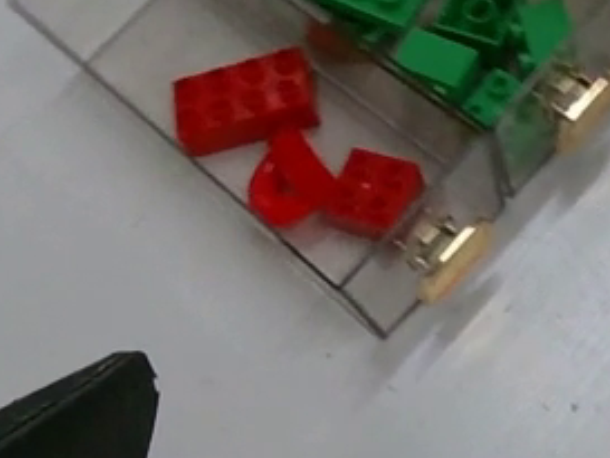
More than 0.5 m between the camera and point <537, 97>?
No.
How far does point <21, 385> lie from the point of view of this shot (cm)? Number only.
40.7
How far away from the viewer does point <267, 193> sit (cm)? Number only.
38.8
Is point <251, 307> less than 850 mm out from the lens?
Yes.
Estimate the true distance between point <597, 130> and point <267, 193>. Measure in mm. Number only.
146
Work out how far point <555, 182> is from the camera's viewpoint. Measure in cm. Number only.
36.5
